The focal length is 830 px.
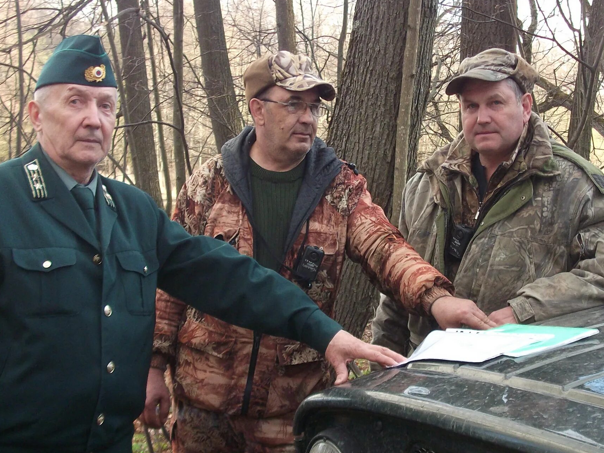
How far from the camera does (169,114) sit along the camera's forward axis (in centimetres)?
1171

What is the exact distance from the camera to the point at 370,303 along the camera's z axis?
4.90 meters

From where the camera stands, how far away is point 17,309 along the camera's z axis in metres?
2.22

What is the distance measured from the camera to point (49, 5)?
749 centimetres

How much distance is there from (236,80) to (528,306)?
301 inches

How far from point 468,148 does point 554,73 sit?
24.0 ft

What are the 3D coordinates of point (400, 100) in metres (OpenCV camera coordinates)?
(0.53, -0.68, 4.48)

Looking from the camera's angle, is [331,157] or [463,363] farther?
[331,157]

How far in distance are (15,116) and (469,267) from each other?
16.1ft

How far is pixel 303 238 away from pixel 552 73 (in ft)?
30.1

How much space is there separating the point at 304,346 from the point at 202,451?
52cm

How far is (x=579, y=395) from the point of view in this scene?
5.73 ft

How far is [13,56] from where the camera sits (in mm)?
8629

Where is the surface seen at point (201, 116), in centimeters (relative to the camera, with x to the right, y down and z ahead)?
(-112, -123, 939)

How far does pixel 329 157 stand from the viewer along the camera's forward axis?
10.1 ft

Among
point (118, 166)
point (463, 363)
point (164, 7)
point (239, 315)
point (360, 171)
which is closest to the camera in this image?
point (463, 363)

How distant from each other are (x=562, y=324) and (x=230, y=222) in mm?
1219

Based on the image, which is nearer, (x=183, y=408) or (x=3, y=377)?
(x=3, y=377)

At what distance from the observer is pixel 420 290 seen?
9.08 feet

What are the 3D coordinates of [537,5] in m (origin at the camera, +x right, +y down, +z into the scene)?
(2.25, -2.10, 7.89)

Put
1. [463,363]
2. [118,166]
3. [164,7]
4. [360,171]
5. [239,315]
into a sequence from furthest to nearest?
[164,7] → [118,166] → [360,171] → [239,315] → [463,363]

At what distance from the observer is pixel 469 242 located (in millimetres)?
3191

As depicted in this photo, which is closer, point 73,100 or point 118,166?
point 73,100
